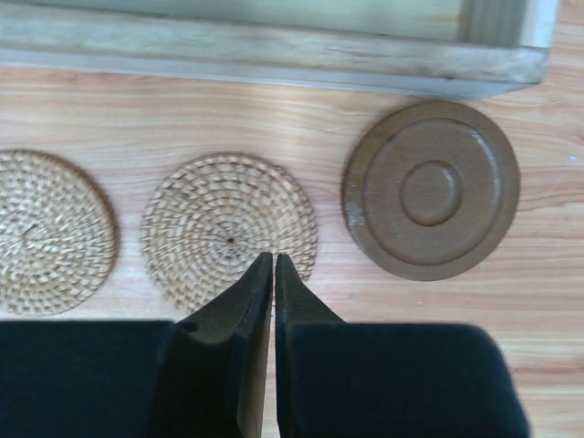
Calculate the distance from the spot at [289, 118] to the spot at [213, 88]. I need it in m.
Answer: Roughly 0.047 meters in a straight line.
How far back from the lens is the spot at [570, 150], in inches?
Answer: Somewhere near 8.9 inches.
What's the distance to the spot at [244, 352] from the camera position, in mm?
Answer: About 57 millimeters from the camera.
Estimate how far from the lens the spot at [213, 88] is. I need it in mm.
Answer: It's about 202 millimeters away.
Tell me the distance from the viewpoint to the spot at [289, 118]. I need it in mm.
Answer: The camera is 208 millimeters from the spot at [289, 118].
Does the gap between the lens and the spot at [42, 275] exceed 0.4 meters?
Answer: No.
